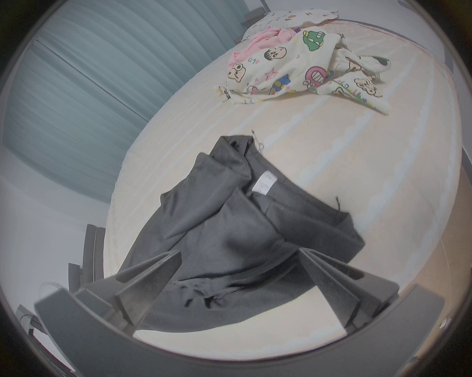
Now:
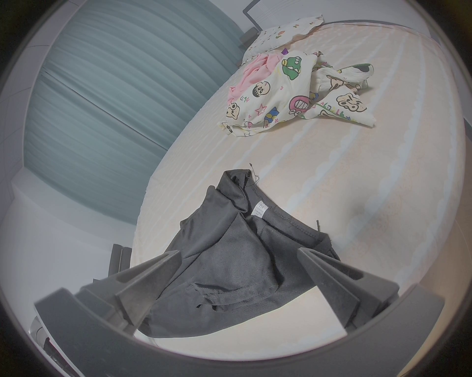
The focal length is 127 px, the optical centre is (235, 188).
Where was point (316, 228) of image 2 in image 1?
[335, 206]
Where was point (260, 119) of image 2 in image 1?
[267, 85]
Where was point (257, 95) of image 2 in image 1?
[270, 58]
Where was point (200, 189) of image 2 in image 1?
[186, 159]
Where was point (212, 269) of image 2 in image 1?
[202, 254]
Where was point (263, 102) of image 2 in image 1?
[275, 66]
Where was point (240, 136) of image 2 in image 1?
[239, 103]
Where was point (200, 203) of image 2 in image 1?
[187, 173]
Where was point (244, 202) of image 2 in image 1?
[246, 169]
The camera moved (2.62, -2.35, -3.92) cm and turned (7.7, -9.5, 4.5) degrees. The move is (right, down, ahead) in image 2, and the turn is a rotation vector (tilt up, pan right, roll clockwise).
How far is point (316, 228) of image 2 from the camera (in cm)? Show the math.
Match in image 1: (335, 206)
Lens distortion: too large to triangulate
Depth by eye ~ 12.6 cm
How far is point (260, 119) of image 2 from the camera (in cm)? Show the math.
Match in image 1: (267, 85)
Lens distortion: too large to triangulate
Depth by eye ~ 23.6 cm
